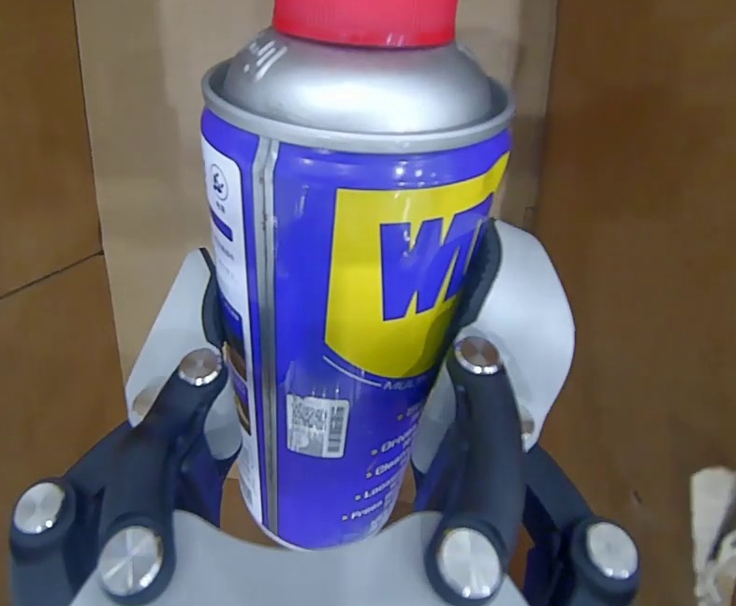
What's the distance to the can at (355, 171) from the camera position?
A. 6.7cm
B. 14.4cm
A

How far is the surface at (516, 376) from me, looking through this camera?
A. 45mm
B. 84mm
B

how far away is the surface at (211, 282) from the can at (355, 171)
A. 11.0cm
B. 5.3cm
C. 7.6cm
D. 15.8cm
B

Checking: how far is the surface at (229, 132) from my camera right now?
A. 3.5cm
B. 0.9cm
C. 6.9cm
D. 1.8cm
C

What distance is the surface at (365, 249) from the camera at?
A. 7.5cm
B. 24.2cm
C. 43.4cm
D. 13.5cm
A

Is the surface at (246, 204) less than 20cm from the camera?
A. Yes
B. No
A

